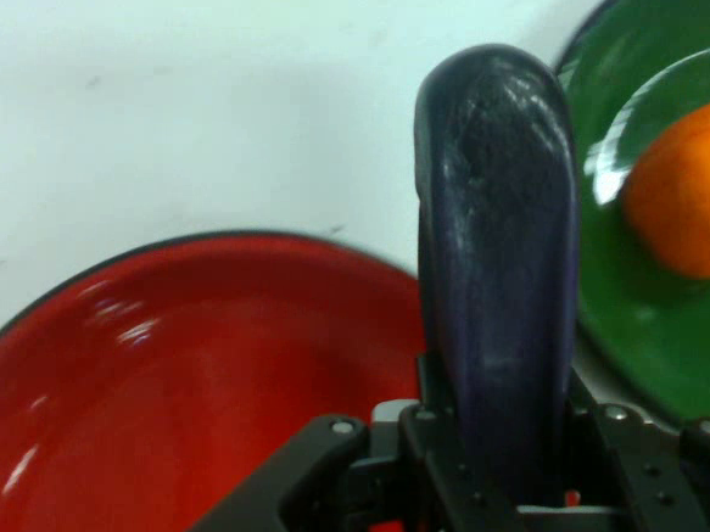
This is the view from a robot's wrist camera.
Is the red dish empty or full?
Empty
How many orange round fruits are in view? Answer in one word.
One
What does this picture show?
A gripper holds a dark purple eggplant-shaped object above a white surface, with an empty red dish on one side and a green dish holding an orange fruit on the other.
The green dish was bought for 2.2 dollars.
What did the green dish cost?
The green dish cost 2.2 dollars.
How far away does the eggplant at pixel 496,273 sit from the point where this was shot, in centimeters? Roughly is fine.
About 15 centimetres.
